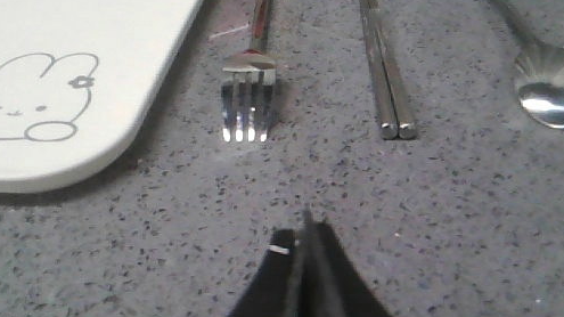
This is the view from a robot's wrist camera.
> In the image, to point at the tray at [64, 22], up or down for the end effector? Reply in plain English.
Move up in the image.
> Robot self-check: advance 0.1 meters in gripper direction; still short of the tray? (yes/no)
Yes
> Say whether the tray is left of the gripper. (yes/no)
Yes
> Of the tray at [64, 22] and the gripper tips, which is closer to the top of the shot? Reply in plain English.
The tray at [64, 22] is closer to the top edge than the gripper tips.
